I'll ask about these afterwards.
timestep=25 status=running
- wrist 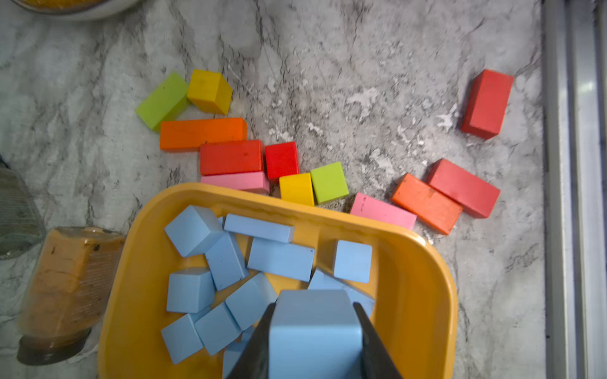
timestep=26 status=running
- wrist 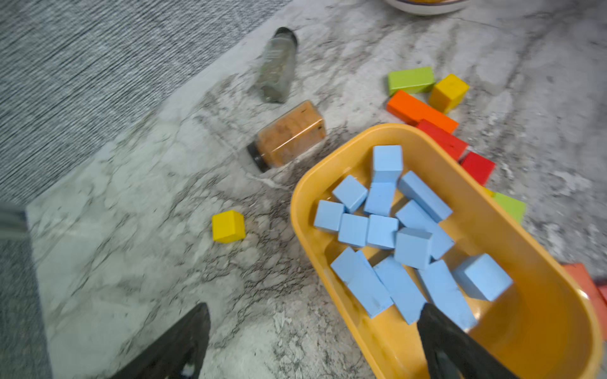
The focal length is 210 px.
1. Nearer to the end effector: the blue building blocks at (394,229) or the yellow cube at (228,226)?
The blue building blocks.
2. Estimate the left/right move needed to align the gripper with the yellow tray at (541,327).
198mm to the right.
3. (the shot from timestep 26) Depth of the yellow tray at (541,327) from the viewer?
181mm.
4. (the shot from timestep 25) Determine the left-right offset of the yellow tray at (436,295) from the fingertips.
92mm to the right.
